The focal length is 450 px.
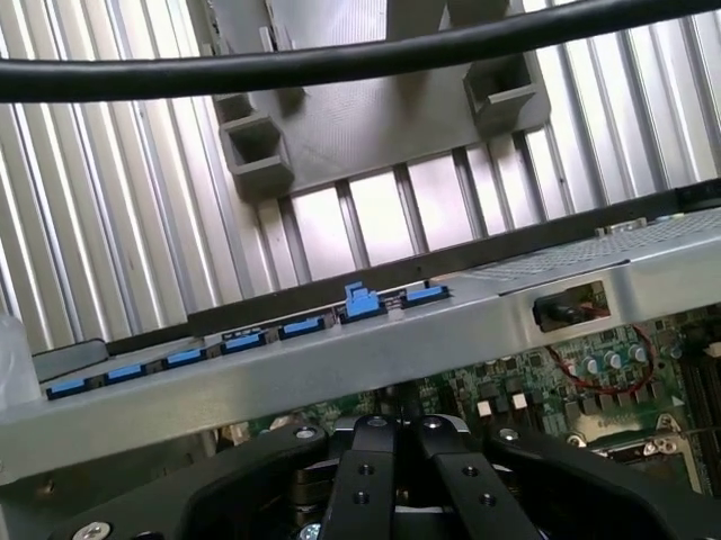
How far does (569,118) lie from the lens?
0.935ft

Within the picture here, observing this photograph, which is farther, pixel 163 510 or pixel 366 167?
pixel 366 167

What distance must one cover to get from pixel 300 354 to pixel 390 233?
0.589 ft

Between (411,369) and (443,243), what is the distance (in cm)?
17.9

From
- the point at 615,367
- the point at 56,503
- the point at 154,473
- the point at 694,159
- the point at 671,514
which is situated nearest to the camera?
the point at 671,514

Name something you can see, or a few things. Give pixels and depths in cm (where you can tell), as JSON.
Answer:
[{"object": "black cable", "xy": [339, 62]}, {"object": "silver case wall", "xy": [339, 360], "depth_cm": 12.0}]

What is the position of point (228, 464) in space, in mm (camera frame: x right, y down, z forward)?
(-28, 40, 93)

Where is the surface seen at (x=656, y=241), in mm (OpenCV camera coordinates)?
(101, -12, 150)

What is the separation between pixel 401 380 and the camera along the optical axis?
0.391ft

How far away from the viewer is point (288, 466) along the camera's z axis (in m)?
0.099

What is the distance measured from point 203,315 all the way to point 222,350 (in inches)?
5.88

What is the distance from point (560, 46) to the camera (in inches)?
11.24

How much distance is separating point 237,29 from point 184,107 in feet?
0.200

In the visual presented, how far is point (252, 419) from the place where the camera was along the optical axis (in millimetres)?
122

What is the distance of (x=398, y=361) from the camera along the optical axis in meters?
0.119

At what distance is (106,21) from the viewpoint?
0.293 meters

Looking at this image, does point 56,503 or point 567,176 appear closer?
point 56,503

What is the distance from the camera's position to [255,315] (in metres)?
0.279
